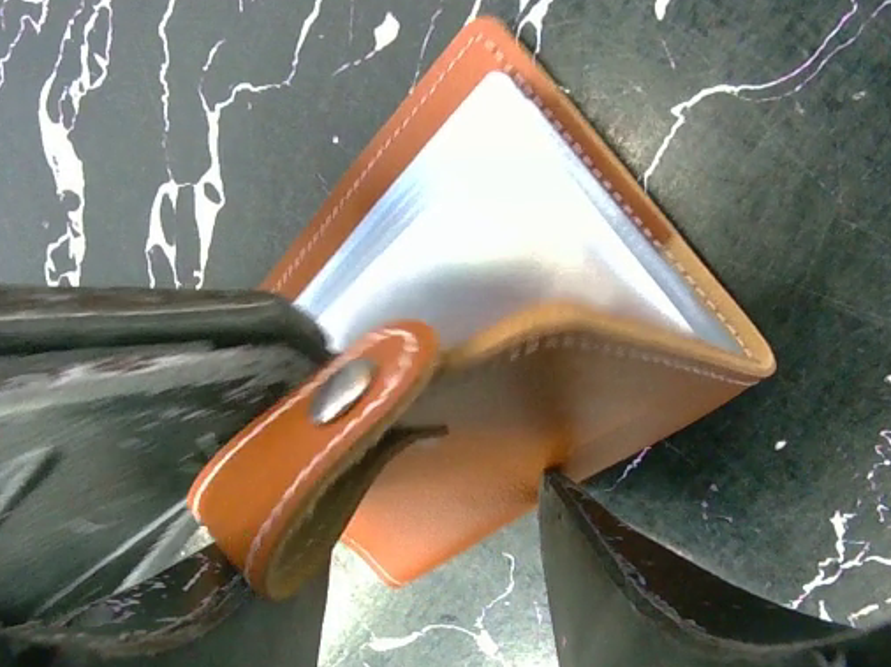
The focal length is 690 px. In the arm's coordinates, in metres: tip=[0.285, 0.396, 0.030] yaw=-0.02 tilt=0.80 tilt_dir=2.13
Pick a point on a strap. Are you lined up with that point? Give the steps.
Strap: pixel (277, 497)
Spot straight below the gripper: (479, 468)
Error right in the image ≈ 0.015 m (measured parallel to the ground, though from here the point appears left of the landing spot)
Error up in the image ≈ 0.023 m (measured parallel to the ground, though from here the point appears below the landing spot)
Image right, in the arm's axes = (cos(yaw), sin(yaw)) = (cos(-0.02), sin(-0.02)) = (1.000, -0.020)
Image up, in the arm's axes = (-sin(yaw), cos(yaw)) = (0.020, 1.000)
Move = error right × image right + error up × image up = 0.015 × (1.000, -0.020) + 0.023 × (0.020, 1.000) = (0.015, 0.023) m
Target = tip + move = (0.285, 0.396) + (0.015, 0.023) = (0.300, 0.419) m
Length of the move = √(0.015² + 0.023²) = 0.027 m
Lined up (within 0.02 m)? 0.027 ≥ 0.02, so no
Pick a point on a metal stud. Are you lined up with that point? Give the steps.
Metal stud: pixel (353, 379)
Spot straight below the gripper: (479, 468)
Error right in the image ≈ 0.019 m (measured parallel to the ground, though from here the point appears left of the landing spot)
Error up in the image ≈ 0.036 m
Image right, in the arm's axes = (cos(yaw), sin(yaw)) = (cos(-0.02), sin(-0.02)) = (1.000, -0.020)
Image up, in the arm's axes = (-sin(yaw), cos(yaw)) = (0.020, 1.000)
Move = error right × image right + error up × image up = 0.019 × (1.000, -0.020) + 0.036 × (0.020, 1.000) = (0.020, 0.036) m
Target = tip + move = (0.285, 0.396) + (0.020, 0.036) = (0.305, 0.432) m
Length of the move = √(0.020² + 0.036²) = 0.041 m
Lined up (within 0.02 m)? 0.041 ≥ 0.02, so no
